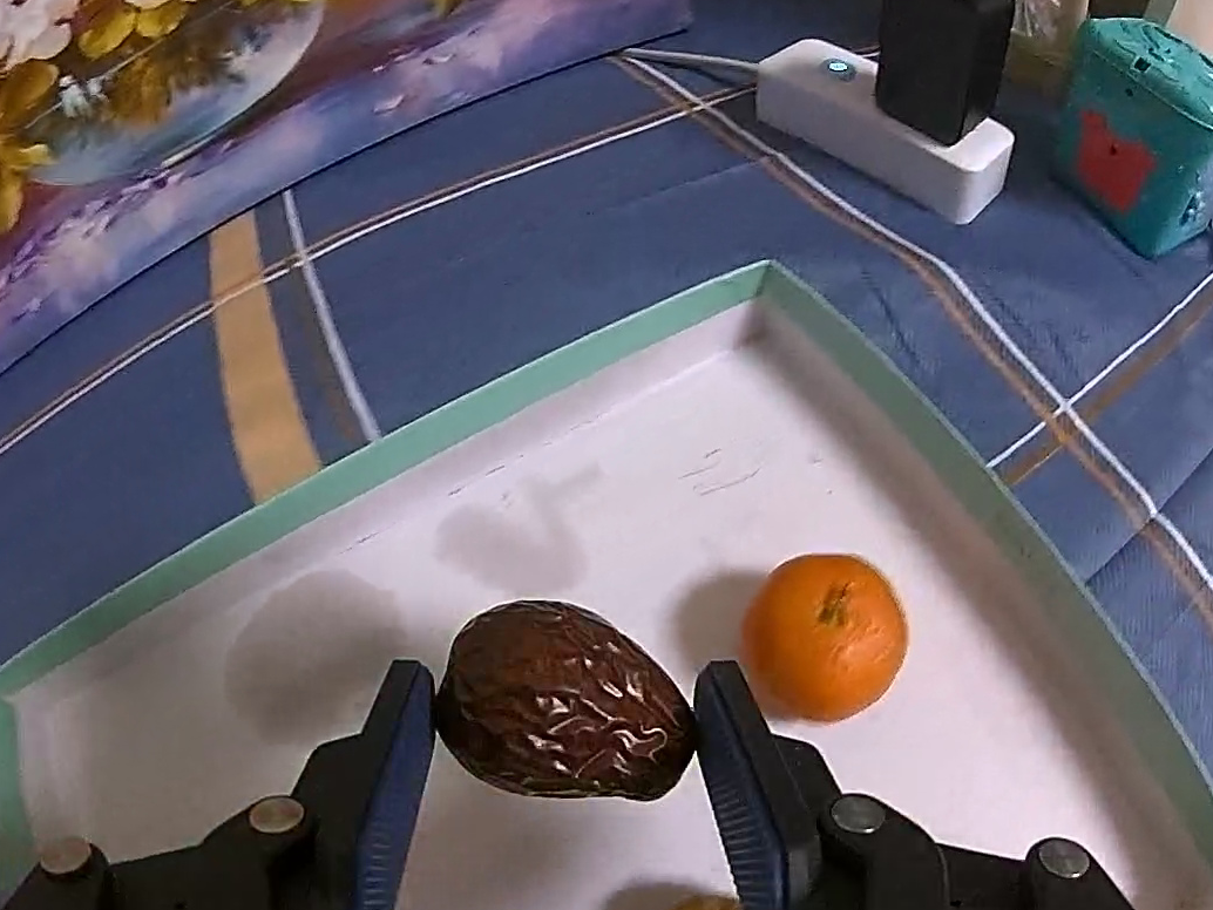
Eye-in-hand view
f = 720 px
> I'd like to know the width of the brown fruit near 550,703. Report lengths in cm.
4.1 cm
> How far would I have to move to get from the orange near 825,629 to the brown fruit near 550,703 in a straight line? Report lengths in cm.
6.9 cm
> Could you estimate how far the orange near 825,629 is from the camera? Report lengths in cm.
14.5 cm
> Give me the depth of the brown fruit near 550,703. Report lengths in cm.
10.8 cm
